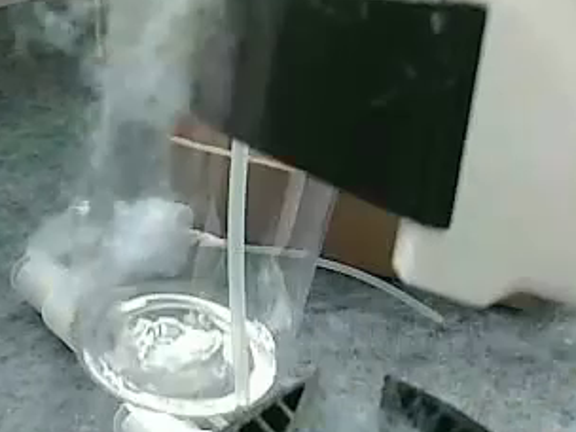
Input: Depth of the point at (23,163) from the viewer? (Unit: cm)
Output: 39.4 centimeters.
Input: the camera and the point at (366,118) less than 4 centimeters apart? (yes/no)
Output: No.
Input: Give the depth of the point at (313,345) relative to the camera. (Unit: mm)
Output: 308 millimeters.
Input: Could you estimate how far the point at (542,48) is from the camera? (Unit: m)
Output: 0.077 meters.
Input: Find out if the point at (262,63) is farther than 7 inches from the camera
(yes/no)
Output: No.
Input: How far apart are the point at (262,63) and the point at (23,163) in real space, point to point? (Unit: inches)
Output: 12.7 inches.
